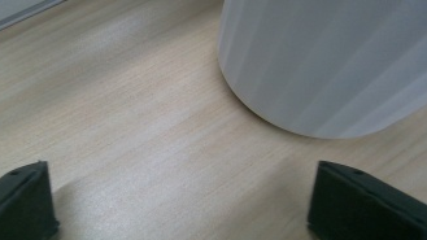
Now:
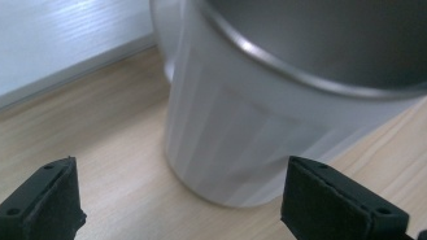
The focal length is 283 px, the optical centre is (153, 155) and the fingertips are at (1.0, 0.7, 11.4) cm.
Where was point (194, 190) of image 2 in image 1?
[266, 119]
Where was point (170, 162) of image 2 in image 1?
[229, 85]
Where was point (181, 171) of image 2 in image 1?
[245, 97]
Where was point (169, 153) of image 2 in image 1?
[226, 75]
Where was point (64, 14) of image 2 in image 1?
out of view
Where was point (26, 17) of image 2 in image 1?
out of view
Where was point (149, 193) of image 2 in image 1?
[201, 125]
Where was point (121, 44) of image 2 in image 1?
out of view
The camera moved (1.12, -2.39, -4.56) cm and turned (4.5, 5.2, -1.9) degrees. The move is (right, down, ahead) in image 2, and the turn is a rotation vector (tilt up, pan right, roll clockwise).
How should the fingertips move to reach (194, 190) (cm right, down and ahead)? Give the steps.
Same point in image 1: (266, 119)
Lens distortion: small
Corrected for the turn = (266, 119) rotated by (-4.5, -5.2, 1.9) degrees = (237, 145)
Shift in y = 145 - 190 = -45 px
Pixels from centre = 145 - 155 = -10 px
Depth = (focal length · move down - pixels from centre · move ahead) / shift = (283 · (-2.39) - (-10) · (-4.56)) / (-45) = (-676.37 - 45.6) / (-45) = -721.97 / (-45) = 16.0 cm
Right of the camera = (x - centre x) · depth / focal length = (194 - 153) · 16.0 / 283 = 2.3 cm
Down from the camera = (y - centre y) · depth / focal length = (190 - 155) · 16.0 / 283 = 2.0 cm
From the fingertips = (right, down, depth) - fingertips = (2.3, 2.0, 16.0) - (1.0, 0.7, 11.4) = (1.3, 1.3, 4.6) cm
Would closing now pinch that exact spot? no
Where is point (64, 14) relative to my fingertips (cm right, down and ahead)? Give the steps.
Same point in image 1: out of view, so can't triangulate
Depth ≈ 20.3 cm
Right of the camera = (x - centre x) · depth / focal length = (64 - 153) · 20.3 / 283 = -6.4 cm
Down from the camera = (y - centre y) · depth / focal length = (14 - 155) · 20.3 / 283 = -10.1 cm
From the fingertips = (right, down, depth) - fingertips = (-6.4, -10.1, 20.3) - (1.0, 0.7, 11.4) = (-7.4, -10.8, 8.9) cm
Would closing now pinch that exact spot? no
